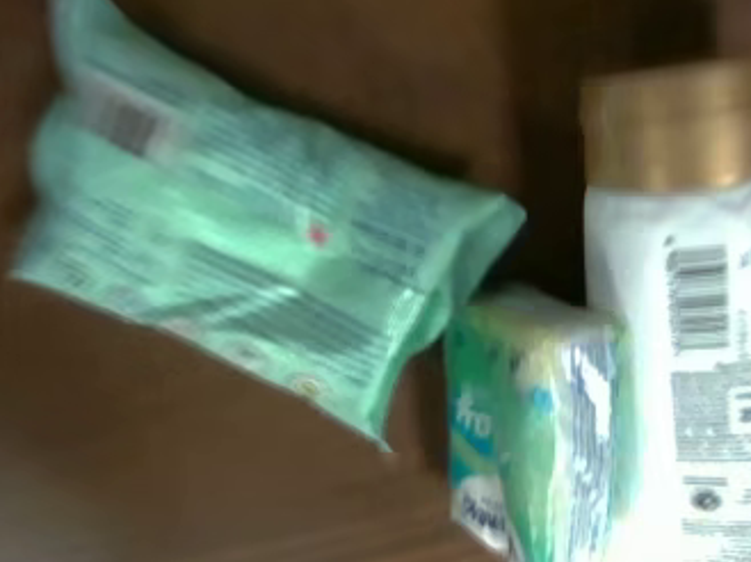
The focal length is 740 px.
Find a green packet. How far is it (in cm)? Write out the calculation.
Pixel: (233, 227)
Endpoints: (42, 125), (441, 328)
Span in pixels = sqrt((441 - 42)^2 + (328 - 125)^2) = 448 px
Real span: about 12.0 cm
Distance = focal length * real span / span in pixels = 740 * 12.0 / 448 = 19.8 cm
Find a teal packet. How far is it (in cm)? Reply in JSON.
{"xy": [533, 350], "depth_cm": 18.0}
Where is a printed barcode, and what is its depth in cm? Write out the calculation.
Pixel: (695, 261)
Endpoints: (697, 247), (697, 348)
Span in pixels = 348 - 247 = 101 px
Real span: about 2.5 cm
Distance = focal length * real span / span in pixels = 740 * 2.5 / 101 = 18.3 cm
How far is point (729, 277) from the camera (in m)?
0.17
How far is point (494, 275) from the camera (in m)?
0.22
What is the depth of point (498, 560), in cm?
25.8
